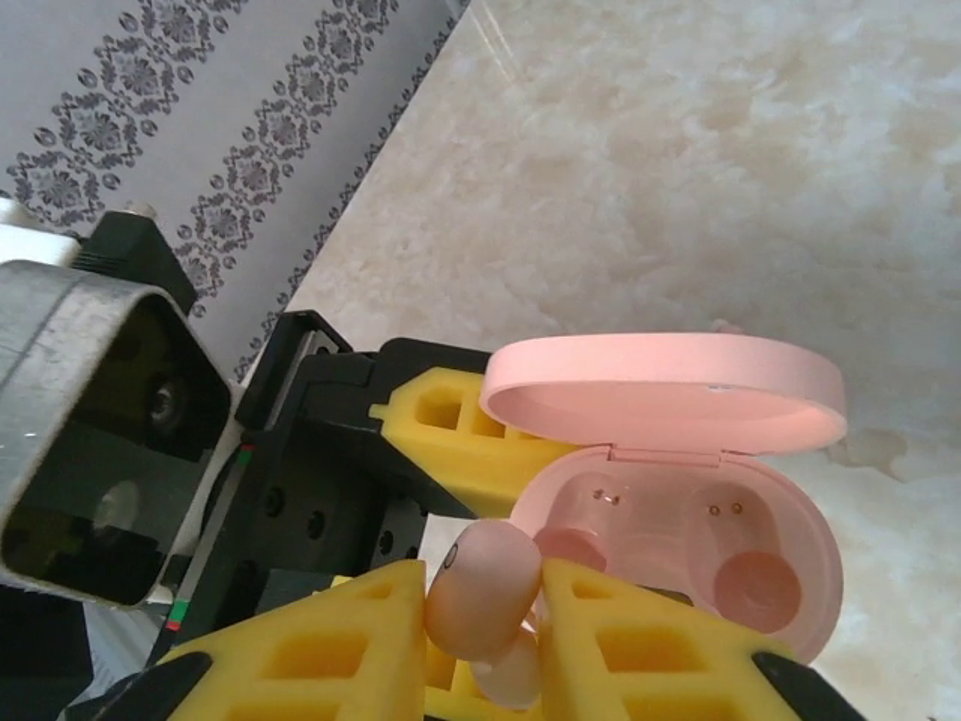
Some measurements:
Q1. Can you estimate how wide the tiny pink earbud near [485, 586] actually is? I need it in meters.
A1. 0.014 meters.

Q2. From end to end, how long is the tiny pink earbud near [485, 586]? I need it in meters.
A2. 0.020 meters.

Q3. Can you see whether the lid near [769, 389] or the charging case near [665, 502] is farther from the camera?
A3. The charging case.

